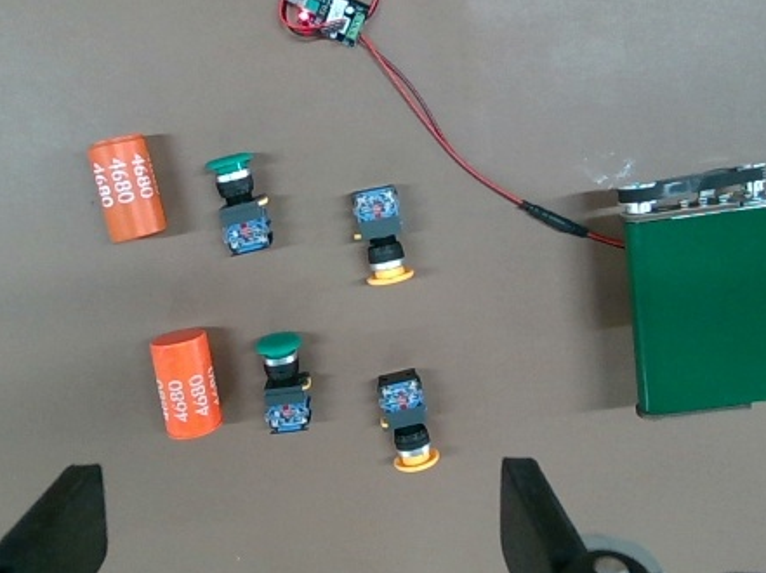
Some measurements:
To guide a person at the camera from the orange cylinder located at x=132, y=214 to the green cap located at x=271, y=346, do I say go right or left? right
Filling the blank in 'the orange cylinder located at x=132, y=214 is to the ___ of the green cap located at x=271, y=346', which word makes it false, left or right? right
